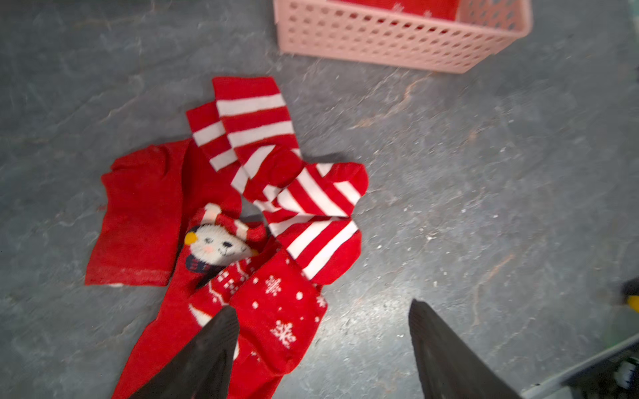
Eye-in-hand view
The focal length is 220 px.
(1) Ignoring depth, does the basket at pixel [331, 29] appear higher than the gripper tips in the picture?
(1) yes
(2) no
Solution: 1
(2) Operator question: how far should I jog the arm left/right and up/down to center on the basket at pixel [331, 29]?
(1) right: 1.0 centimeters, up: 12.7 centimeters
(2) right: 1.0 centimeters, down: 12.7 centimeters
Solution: 1
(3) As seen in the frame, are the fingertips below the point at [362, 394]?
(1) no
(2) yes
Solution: 1
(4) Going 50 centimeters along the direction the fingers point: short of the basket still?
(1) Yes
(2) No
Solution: 2
